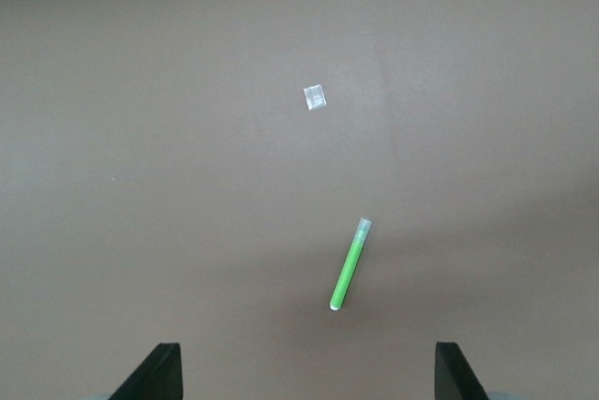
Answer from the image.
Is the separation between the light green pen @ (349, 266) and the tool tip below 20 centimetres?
no
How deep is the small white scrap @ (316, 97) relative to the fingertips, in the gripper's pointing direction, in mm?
403 millimetres
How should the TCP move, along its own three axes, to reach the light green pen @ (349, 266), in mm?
28 millimetres right, then 74 millimetres down, then 398 millimetres forward
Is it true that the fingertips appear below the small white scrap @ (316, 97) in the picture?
yes
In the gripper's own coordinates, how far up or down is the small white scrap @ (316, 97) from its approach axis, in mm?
146 millimetres up
